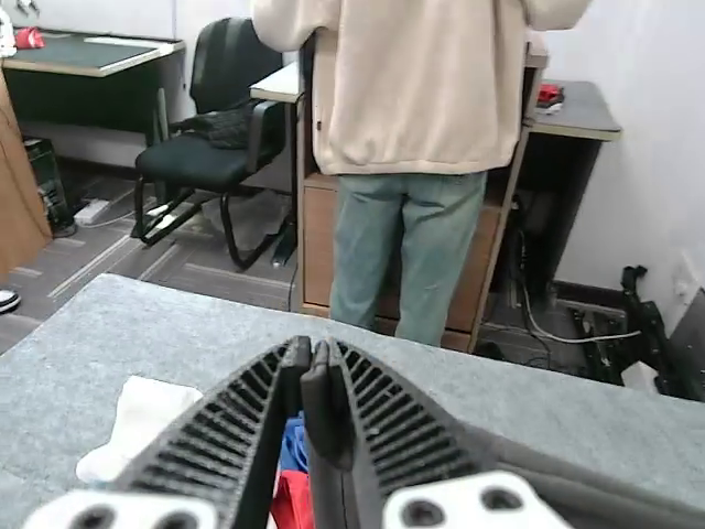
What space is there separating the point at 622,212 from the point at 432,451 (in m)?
1.754

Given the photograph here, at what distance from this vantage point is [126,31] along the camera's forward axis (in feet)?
6.858

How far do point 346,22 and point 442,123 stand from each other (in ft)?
0.824

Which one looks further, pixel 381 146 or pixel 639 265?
pixel 639 265

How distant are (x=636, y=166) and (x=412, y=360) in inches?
49.46

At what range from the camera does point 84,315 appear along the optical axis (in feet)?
2.177

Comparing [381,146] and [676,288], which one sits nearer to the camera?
[381,146]

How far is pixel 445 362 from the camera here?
2.086 feet

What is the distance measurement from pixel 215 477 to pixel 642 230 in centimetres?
176.2

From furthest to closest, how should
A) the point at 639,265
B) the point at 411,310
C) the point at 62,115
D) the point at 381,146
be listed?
the point at 62,115 → the point at 639,265 → the point at 411,310 → the point at 381,146

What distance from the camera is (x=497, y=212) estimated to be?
1.280 metres

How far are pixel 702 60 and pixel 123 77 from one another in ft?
6.675

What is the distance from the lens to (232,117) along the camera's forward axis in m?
1.954

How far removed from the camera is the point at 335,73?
974 millimetres

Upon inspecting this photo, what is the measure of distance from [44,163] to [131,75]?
521 mm

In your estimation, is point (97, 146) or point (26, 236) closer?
point (26, 236)

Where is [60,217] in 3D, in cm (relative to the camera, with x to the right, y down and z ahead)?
(-123.3, -18.5, 220.9)

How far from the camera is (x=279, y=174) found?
7.731ft

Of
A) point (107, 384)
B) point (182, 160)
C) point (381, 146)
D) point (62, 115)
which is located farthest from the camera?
point (62, 115)

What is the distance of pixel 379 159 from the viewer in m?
1.013

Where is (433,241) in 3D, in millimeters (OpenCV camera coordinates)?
(207, -40, 1126)

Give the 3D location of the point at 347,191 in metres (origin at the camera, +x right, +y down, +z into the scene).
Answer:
(0.014, -0.155, 1.132)

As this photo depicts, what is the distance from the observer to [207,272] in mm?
2004
